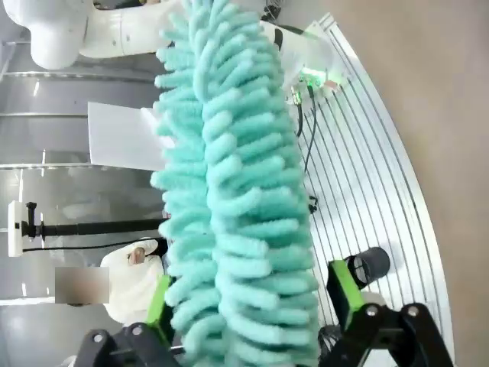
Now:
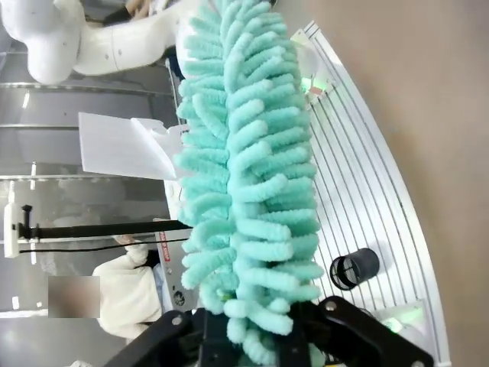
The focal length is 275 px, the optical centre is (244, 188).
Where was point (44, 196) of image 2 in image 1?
[54, 183]
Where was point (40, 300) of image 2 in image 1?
[48, 288]
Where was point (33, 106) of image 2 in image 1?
[43, 95]
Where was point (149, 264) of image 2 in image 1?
[157, 253]
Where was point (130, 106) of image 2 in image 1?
[141, 95]
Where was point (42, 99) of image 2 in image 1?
[52, 87]
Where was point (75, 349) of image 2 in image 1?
[82, 336]
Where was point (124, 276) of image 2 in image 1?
[132, 265]
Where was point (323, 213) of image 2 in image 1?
[335, 211]
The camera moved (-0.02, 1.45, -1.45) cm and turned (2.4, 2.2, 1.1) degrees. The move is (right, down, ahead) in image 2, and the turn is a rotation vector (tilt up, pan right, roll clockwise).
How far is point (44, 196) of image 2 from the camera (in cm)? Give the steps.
In image 1: (54, 183)
Lens distortion: too large to triangulate
Estimated depth ≈ 231.4 cm
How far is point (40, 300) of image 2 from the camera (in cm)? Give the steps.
In image 1: (48, 288)
Lens distortion: too large to triangulate
Estimated depth ≈ 181.2 cm
